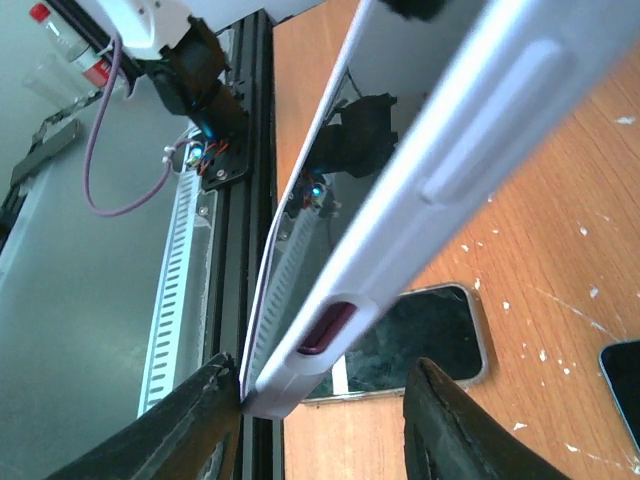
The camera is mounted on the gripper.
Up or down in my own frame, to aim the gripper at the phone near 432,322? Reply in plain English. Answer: Shift down.
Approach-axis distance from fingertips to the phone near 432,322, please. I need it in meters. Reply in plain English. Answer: 0.159 meters more.
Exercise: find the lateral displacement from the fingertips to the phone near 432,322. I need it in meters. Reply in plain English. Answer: Roughly 0.080 meters right for the phone near 432,322.
